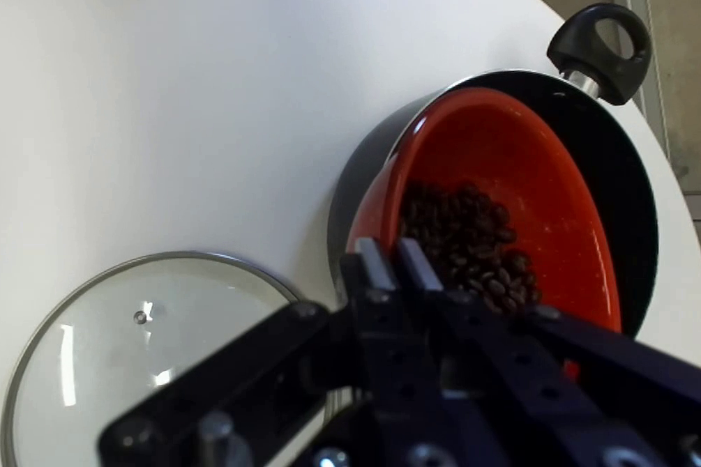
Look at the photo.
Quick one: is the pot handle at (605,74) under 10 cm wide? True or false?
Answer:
True
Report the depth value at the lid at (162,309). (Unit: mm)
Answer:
392 mm
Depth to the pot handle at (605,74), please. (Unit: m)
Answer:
0.385 m
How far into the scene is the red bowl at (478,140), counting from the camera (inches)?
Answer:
8.6 in
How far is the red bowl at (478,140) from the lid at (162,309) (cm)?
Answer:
27.0 cm
